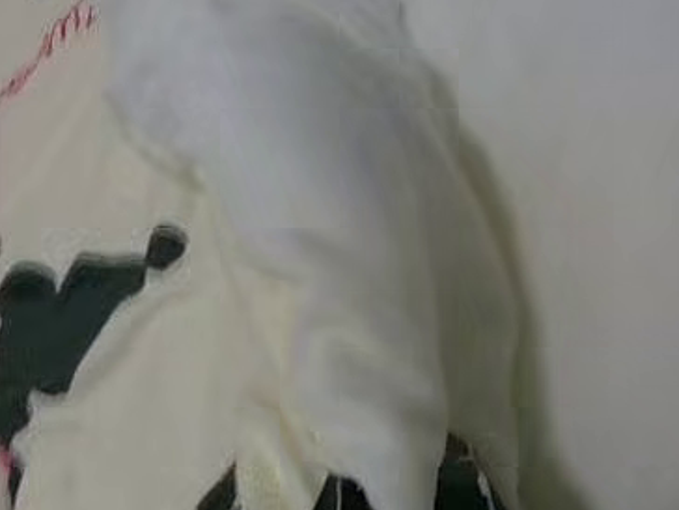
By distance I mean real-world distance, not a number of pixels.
* **Distance (pixel (463, 240), pixel (306, 200)):** 2.8 centimetres
* **pixel (500, 311) distance from lens:** 11.9 centimetres
* **pixel (540, 469) → pixel (43, 482) length:** 24.4 centimetres
* **line length pixel (500, 311) to pixel (556, 391):** 1.6 centimetres
* **pixel (540, 469) depth value:** 10.5 centimetres
* **range to pixel (556, 391):** 10.8 centimetres
* **pixel (463, 240) distance from lens:** 12.3 centimetres
